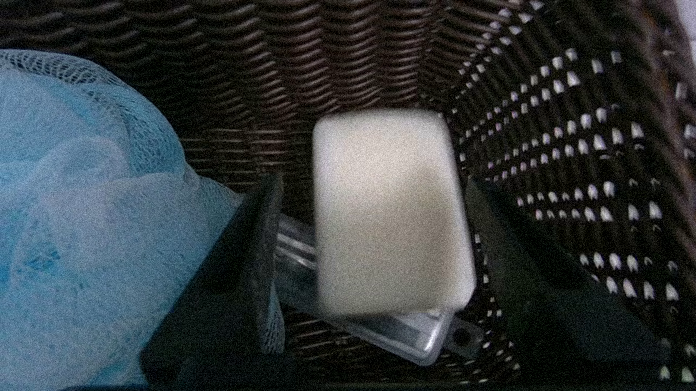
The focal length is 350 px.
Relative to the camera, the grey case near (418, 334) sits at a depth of 15.6 cm.
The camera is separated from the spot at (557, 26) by 12.0 cm.
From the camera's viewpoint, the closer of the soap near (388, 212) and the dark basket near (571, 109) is the dark basket.
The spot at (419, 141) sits 15.9 cm from the camera.
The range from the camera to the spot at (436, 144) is 16.0 cm.
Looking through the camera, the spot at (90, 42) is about 12.5 cm away.
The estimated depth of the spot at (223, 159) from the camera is 18.5 cm.
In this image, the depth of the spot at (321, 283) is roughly 15.0 cm.
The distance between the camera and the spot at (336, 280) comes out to 14.8 cm.
